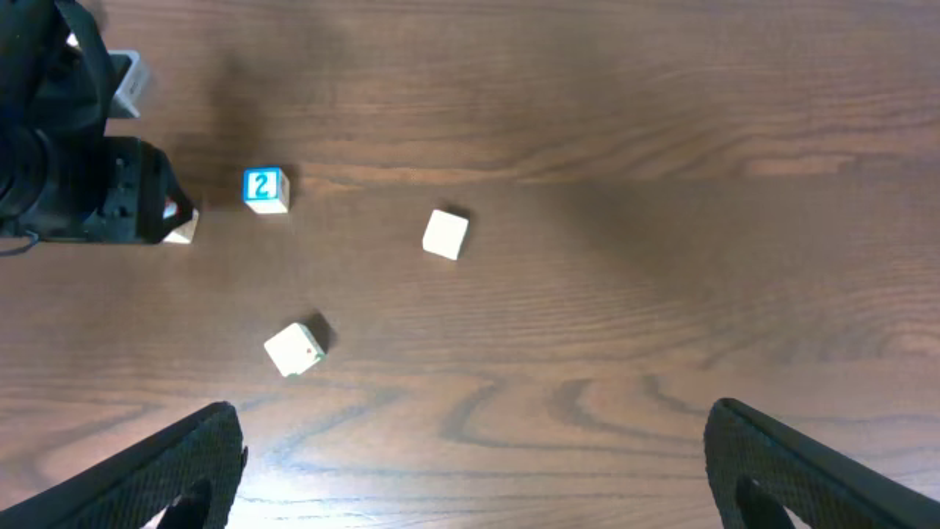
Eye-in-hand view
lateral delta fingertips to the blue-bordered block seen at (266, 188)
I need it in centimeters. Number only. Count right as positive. -16.9
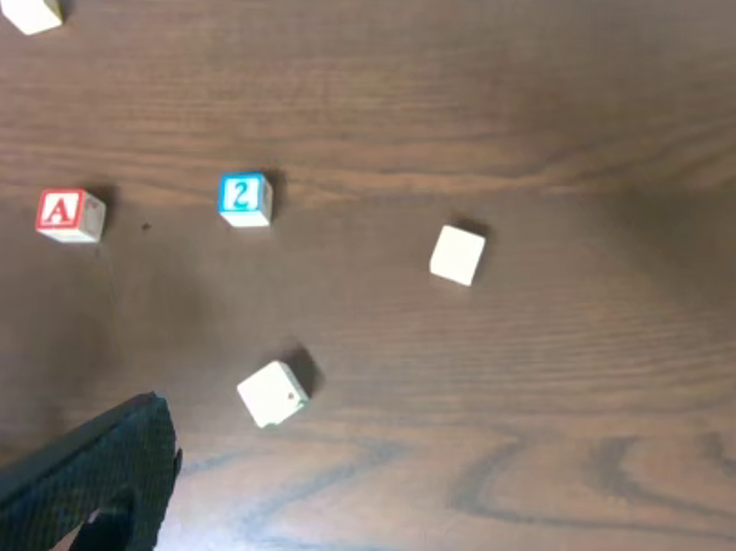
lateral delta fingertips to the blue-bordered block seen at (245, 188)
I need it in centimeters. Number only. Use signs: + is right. -15.0
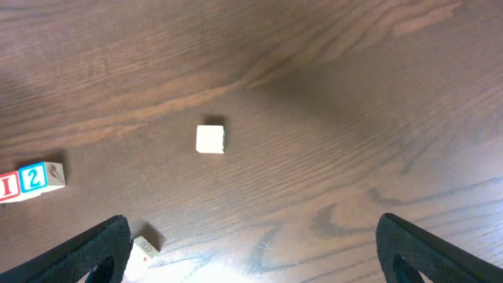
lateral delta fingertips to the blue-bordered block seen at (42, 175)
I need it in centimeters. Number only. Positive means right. -23.5
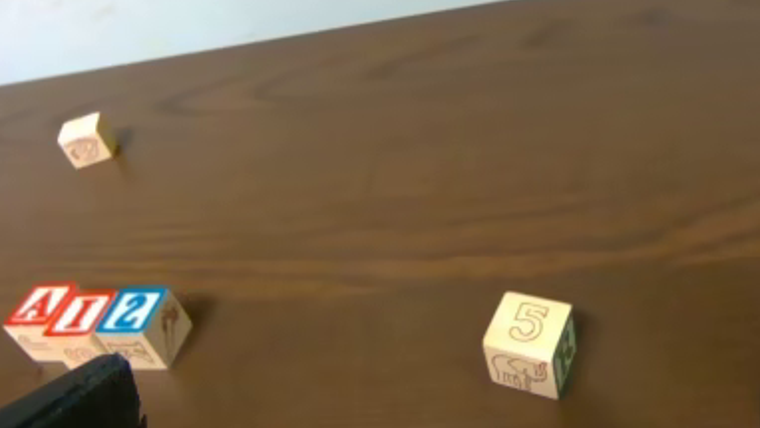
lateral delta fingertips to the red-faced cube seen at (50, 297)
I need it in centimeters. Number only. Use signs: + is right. -21.2
